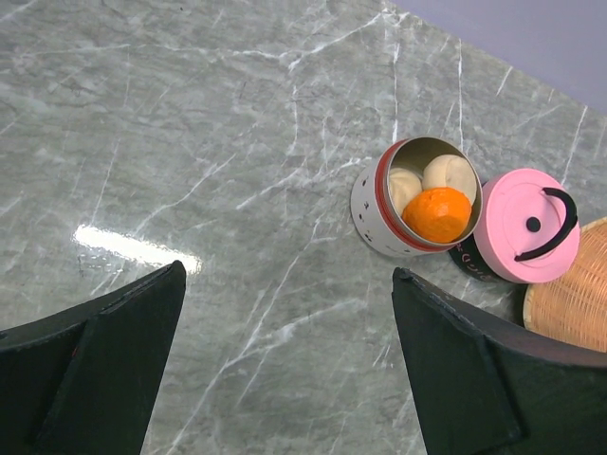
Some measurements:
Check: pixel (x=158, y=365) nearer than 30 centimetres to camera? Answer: Yes
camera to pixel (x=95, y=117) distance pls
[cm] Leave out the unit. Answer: 34.6
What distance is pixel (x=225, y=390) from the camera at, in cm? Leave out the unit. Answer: 33.6
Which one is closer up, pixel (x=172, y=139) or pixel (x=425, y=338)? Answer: pixel (x=425, y=338)
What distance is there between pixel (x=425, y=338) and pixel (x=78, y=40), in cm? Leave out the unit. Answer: 41.3
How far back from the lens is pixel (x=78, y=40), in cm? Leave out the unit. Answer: 35.5
